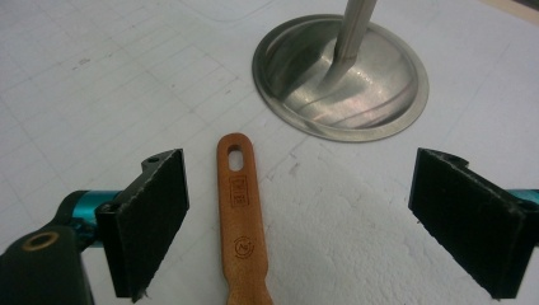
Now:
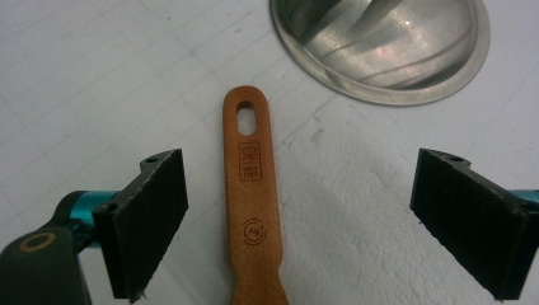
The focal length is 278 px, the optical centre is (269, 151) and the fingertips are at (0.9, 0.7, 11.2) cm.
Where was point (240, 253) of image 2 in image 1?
[232, 266]
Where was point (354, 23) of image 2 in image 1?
[319, 82]
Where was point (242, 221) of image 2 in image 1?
[233, 239]
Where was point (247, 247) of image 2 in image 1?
[238, 260]
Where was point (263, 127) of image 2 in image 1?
[249, 164]
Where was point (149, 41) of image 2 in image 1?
[158, 103]
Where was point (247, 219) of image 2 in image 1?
[237, 237]
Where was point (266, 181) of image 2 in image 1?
[252, 206]
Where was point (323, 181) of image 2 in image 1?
[300, 205]
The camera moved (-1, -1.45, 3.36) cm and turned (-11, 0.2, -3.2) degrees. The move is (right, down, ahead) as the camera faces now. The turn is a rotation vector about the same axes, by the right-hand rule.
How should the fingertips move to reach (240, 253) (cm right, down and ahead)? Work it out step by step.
Match in image 1: (232, 266)
Lens distortion: small
Corrected for the turn = (232, 266) rotated by (11, -0.2, 3.2) degrees = (229, 205)
Disparity in y = 205 - 253 = -48 px
Pixels from centre = 205 - 151 = 54 px
Depth = (focal length * move down - pixels from centre * move ahead) / disparity = (278 * (-1.45) - 54 * 3.36) / (-48) = (-403.1 - 181.44) / (-48) = -584.54 / (-48) = 12.2 cm
Right of the camera = (x - centre x) * depth / focal length = (240 - 269) * 12.2 / 278 = -1.3 cm
Down from the camera = (y - centre y) * depth / focal length = (253 - 151) * 12.2 / 278 = 4.5 cm
From the fingertips = (right, down, depth) - fingertips = (-1.3, 4.5, 12.2) - (0.9, 0.7, 11.2) = (-2.2, 3.8, 1.0) cm
Between the fingers? no
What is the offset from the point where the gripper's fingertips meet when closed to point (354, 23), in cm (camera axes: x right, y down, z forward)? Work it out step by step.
Match in image 1: (319, 82)
Lens distortion: small
Corrected for the turn = (319, 82) rotated by (11, -0.2, 3.2) degrees = (327, 25)
Disparity in x = 327 - 354 = -27 px
Pixels from centre = 327 - 269 = 58 px
Depth = (focal length * move right - pixels from centre * move ahead) / disparity = (278 * (-1) - 58 * 3.36) / (-27) = (-278 - 194.88) / (-27) = -472.88 / (-27) = 17.5 cm
Right of the camera ≈ 5.4 cm
Down from the camera ≈ -8.2 cm
From the fingertips = (right, down, depth) - fingertips = (5.4, -8.2, 17.5) - (0.9, 0.7, 11.2) = (4.5, -8.9, 6.3) cm
Between the fingers? no
